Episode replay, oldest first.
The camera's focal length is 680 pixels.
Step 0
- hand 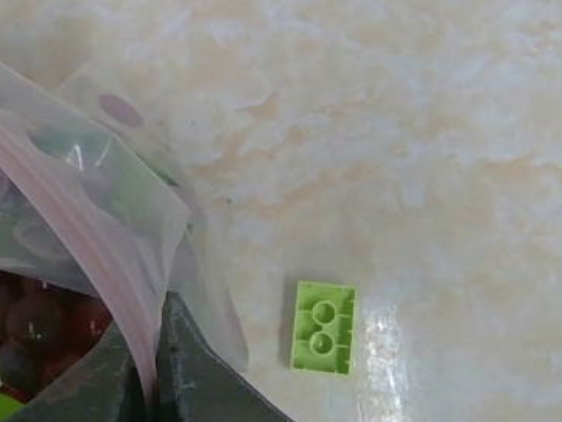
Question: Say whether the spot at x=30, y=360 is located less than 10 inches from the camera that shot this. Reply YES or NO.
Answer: YES

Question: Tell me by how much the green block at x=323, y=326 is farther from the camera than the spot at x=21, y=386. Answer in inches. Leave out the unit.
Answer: 6.0

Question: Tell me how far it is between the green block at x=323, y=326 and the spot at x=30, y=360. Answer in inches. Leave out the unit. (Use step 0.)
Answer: 7.2

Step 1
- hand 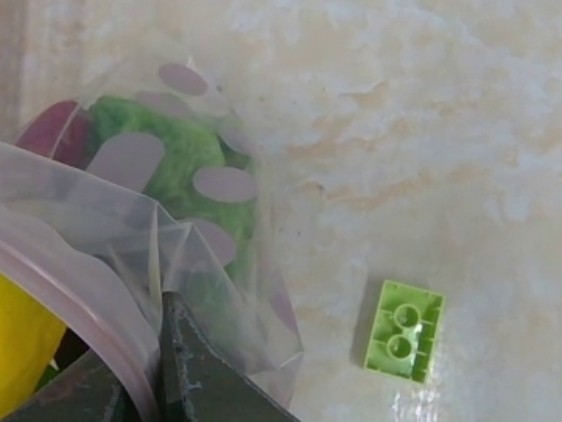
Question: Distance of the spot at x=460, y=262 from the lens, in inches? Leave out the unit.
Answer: 15.1

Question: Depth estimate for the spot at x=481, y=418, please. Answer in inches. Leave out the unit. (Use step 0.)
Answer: 15.1

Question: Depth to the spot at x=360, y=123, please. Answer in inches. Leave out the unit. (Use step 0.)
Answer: 16.1

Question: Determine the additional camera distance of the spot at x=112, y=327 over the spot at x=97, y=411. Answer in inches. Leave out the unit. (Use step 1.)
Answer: 0.8

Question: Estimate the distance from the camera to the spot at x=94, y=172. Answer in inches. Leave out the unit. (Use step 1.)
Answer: 10.1

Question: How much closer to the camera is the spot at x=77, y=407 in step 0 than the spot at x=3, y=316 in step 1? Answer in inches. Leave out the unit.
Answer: 3.0

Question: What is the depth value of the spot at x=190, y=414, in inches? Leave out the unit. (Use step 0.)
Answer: 3.2

